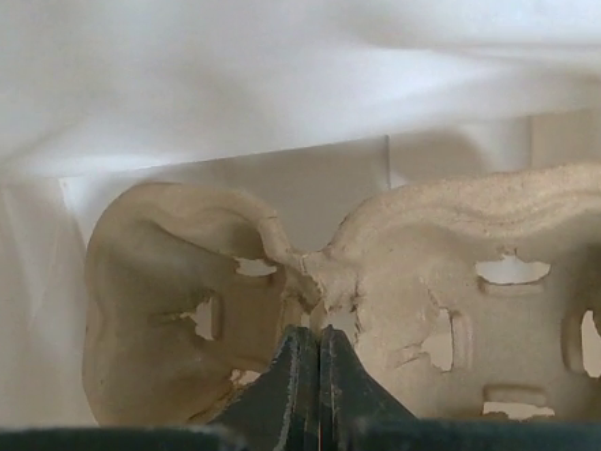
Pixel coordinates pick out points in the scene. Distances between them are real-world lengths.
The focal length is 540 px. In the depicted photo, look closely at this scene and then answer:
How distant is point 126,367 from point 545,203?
145 millimetres

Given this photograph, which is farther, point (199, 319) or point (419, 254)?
point (199, 319)

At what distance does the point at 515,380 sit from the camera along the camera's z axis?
6.59 inches

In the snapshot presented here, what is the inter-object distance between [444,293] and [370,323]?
0.03m

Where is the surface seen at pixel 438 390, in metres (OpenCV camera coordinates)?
(0.045, 0.054, 0.168)

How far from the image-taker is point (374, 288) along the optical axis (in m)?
0.15

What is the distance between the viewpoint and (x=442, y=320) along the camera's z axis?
0.17 meters

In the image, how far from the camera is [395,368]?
6.54 inches

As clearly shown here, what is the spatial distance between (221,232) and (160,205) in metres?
0.02

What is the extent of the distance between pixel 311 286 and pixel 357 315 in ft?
0.06

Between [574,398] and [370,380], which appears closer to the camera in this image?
[370,380]

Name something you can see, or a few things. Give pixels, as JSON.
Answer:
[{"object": "pulp two-cup carrier", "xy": [529, 304]}]

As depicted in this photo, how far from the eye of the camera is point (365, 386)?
0.09 m

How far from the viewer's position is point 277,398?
0.291 ft

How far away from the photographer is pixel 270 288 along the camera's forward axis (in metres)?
0.19

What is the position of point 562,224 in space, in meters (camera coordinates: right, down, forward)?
(0.072, 0.000, 0.144)

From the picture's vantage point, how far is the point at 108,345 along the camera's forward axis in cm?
18.7
